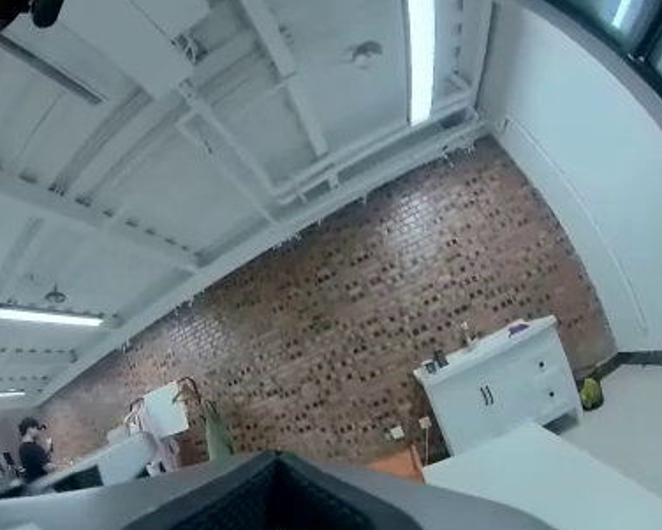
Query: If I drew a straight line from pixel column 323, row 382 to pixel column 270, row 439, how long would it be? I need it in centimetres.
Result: Around 79 centimetres
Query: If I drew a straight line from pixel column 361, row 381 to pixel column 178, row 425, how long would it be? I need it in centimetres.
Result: Around 177 centimetres
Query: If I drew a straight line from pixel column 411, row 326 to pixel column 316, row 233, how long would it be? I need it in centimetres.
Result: Around 123 centimetres
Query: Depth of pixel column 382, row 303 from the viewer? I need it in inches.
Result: Around 91 inches
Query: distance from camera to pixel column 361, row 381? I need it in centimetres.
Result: Around 214 centimetres
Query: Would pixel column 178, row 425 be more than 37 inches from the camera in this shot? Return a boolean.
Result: True
